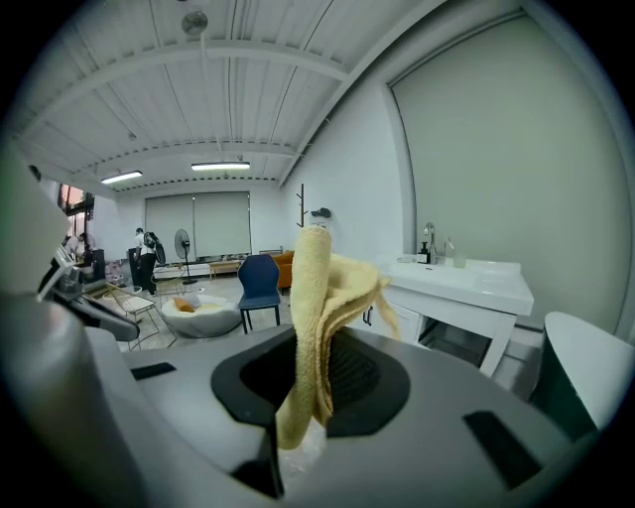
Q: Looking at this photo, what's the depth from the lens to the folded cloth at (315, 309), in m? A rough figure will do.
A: roughly 0.09 metres
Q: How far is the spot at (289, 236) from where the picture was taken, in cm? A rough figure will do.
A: roughly 404 centimetres
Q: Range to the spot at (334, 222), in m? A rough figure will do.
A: roughly 1.95 metres
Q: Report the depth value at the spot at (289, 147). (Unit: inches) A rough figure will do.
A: roughly 107 inches
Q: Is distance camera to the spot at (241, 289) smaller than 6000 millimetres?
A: yes
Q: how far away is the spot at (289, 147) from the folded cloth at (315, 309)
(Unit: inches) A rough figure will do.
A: roughly 137 inches
